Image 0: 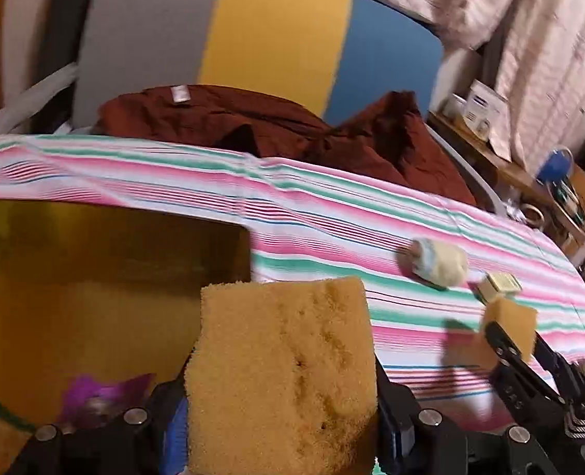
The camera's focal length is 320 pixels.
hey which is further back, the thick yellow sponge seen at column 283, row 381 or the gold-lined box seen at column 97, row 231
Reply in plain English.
Looks like the gold-lined box.
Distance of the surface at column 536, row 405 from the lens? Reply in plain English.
Approximately 14.1 centimeters.
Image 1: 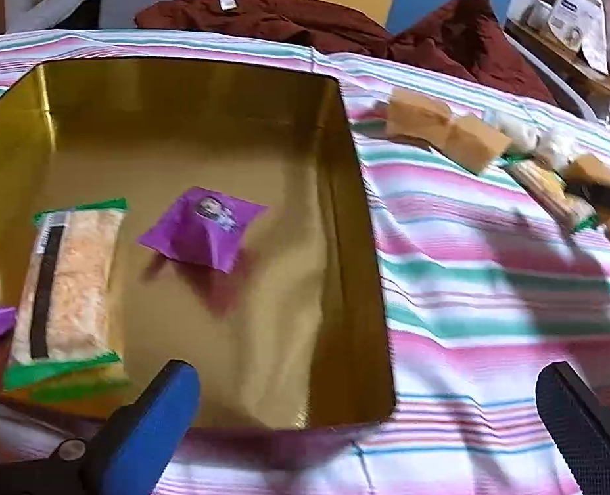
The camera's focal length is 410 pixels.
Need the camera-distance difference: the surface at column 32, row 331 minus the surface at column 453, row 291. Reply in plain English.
Around -9.8 centimeters, I think.
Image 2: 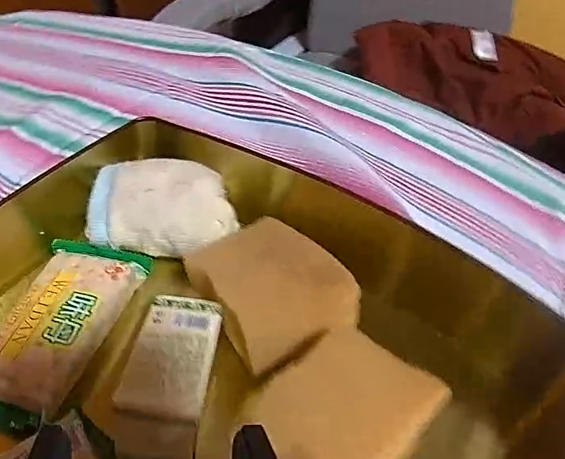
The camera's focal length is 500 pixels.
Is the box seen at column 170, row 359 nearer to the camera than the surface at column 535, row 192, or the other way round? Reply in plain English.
Going with the box seen at column 170, row 359.
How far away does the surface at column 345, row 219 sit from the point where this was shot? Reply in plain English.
The surface at column 345, row 219 sits about 24.5 centimeters away.
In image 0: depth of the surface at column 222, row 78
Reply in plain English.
About 79.2 centimeters from the camera.
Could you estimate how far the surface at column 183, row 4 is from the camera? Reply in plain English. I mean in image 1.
Roughly 76.8 centimeters from the viewpoint.
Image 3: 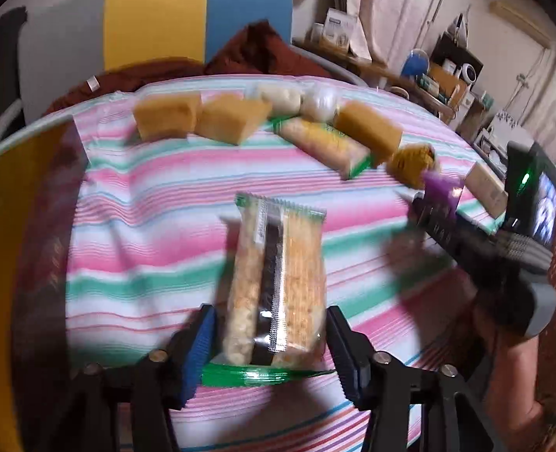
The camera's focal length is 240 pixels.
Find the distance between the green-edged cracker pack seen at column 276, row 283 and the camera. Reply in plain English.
10.8 centimeters or so.
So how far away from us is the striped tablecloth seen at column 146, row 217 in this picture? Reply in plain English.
15.1 centimeters.
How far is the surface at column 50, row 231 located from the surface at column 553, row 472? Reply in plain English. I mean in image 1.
About 31.4 centimeters, straight-line.
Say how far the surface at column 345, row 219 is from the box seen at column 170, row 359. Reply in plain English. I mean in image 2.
Around 11.5 centimeters, point to point.
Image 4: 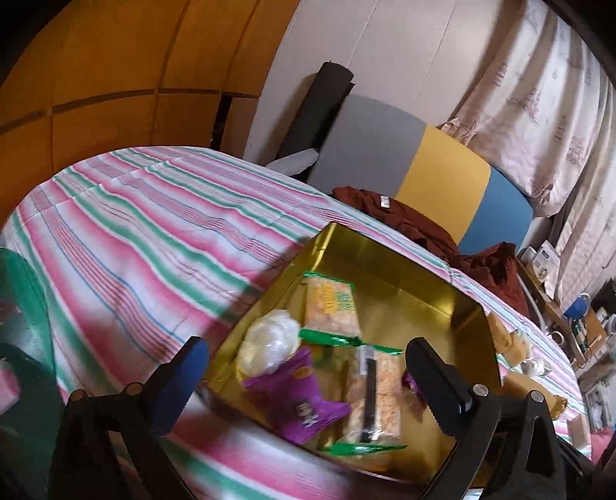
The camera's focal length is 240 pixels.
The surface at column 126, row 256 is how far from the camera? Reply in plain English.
It's roughly 20.9 centimeters from the lens.
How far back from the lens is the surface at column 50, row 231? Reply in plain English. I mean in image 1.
Its depth is about 19.0 centimeters.
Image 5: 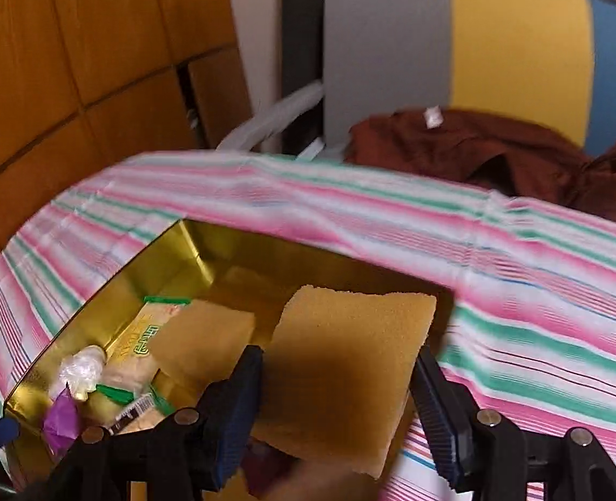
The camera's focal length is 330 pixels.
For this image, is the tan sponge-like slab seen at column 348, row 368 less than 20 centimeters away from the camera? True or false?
true
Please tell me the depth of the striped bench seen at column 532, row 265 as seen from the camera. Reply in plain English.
I'd say 25.1 centimeters.
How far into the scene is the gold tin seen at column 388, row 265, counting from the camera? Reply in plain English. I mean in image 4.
About 32.6 centimeters.
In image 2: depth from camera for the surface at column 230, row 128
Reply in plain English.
Somewhere near 36.6 centimeters.
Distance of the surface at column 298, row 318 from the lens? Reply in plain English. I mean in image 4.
Close to 23.8 centimeters.
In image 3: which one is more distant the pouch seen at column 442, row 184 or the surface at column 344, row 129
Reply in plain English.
Probably the surface at column 344, row 129.
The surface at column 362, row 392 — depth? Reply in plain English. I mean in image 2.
18.0 centimeters, roughly.
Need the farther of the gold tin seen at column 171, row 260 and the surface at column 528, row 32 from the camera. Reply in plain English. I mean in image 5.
The surface at column 528, row 32, it's more distant.
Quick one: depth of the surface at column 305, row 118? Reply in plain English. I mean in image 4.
The camera is 95.7 centimeters from the surface at column 305, row 118.
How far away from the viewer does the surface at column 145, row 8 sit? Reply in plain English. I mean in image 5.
About 75.9 centimeters.
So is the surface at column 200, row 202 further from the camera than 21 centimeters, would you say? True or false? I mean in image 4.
true
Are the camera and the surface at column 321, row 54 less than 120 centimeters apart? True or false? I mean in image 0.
true
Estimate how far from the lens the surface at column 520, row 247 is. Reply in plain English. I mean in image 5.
It's 27.2 centimeters away.
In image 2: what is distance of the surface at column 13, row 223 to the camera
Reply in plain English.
23.4 centimeters, roughly.
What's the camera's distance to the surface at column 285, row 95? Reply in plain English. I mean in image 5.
Maybe 106.5 centimeters.
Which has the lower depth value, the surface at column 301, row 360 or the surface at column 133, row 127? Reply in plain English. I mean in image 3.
Pretty sure it's the surface at column 301, row 360.
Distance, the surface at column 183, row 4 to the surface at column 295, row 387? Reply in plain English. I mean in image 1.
Best guess: 88.9 centimeters.
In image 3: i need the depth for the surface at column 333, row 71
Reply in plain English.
Estimated at 69.6 centimeters.
